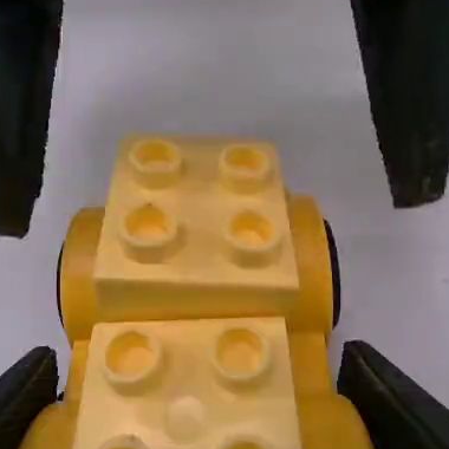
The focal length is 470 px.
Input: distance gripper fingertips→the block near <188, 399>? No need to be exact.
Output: about 0.03m
